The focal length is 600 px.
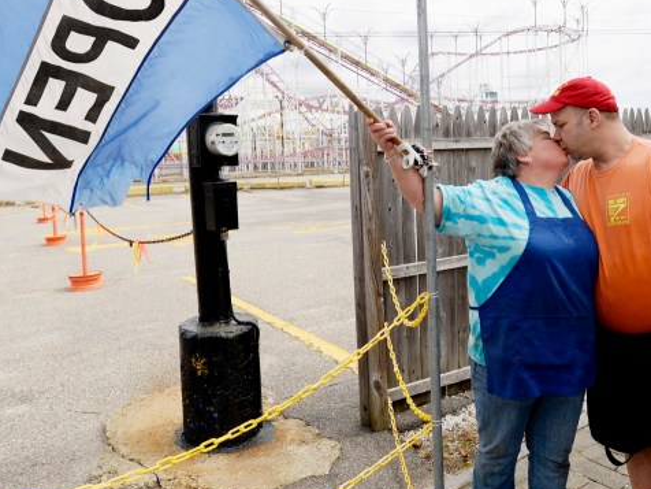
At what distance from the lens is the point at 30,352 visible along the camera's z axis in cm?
643

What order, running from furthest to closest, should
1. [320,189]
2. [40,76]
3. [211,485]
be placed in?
[320,189]
[211,485]
[40,76]

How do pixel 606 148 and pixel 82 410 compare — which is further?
pixel 82 410

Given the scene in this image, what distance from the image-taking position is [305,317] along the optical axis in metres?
7.18

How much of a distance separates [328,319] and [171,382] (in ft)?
7.21

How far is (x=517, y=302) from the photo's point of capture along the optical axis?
233cm

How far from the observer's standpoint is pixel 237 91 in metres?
50.4

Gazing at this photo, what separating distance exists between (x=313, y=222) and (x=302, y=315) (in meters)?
8.90

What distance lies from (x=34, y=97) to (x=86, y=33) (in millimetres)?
309

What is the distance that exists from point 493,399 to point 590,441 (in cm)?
173

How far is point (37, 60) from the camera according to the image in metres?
2.27

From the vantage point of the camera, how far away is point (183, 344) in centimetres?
394

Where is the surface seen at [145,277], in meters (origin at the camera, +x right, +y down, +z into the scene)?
(-2.80, 0.50, 9.73)

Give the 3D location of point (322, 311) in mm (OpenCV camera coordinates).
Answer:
(-27, 813, 7377)

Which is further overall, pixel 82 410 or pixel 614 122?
pixel 82 410

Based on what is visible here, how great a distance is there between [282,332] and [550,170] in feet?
15.1

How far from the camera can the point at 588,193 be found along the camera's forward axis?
2504mm

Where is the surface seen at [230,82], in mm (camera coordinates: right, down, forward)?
(-393, -677, 2517)

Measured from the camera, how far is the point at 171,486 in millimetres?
3653

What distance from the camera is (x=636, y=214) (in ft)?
7.63

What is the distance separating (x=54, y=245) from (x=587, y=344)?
498 inches

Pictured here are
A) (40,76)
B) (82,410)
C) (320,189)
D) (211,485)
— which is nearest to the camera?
(40,76)

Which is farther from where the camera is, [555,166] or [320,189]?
[320,189]
